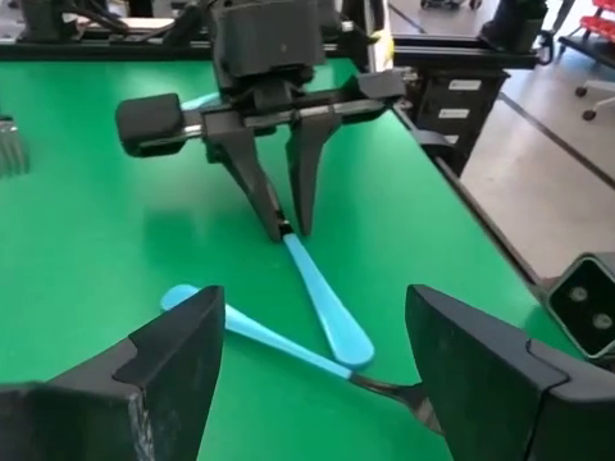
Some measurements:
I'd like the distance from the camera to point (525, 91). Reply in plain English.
About 2.673 m.
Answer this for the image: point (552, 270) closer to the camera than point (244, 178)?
no
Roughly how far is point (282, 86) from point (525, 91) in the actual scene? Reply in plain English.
Roughly 2.890 m in a straight line.
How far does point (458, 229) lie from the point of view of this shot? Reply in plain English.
The depth is 0.304 m.
